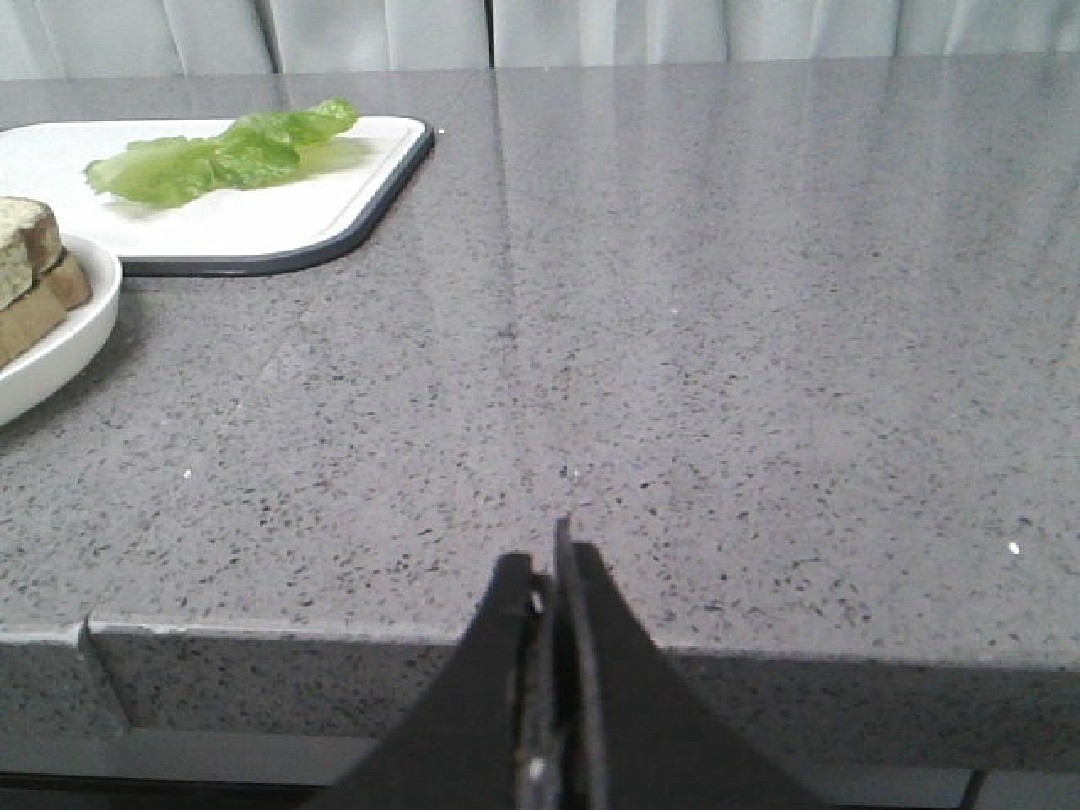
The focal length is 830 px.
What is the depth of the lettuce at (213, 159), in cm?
45.5
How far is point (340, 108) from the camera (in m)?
0.498
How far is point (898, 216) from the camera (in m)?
0.395
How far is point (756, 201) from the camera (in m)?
0.424
